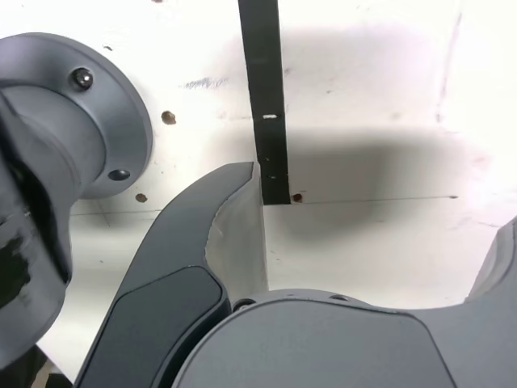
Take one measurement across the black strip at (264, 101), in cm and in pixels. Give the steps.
Actual span ≈ 2.0 cm
Edges: (250, 103), (283, 100)
Span in the image = √((283 − 250)² + (103 − 100)²) = 33 px
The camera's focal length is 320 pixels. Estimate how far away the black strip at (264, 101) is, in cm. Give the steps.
Distance = focal length × actual span ÷ span in the image = 320 × 2.0 ÷ 33 = 19.4 cm
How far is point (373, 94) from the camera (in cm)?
18.3
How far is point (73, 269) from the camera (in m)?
0.29
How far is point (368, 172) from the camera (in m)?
0.21
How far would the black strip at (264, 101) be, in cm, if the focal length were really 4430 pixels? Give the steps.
Distance = focal length × actual span ÷ span in the image = 4430 × 2.0 ÷ 33 = 268.5 cm
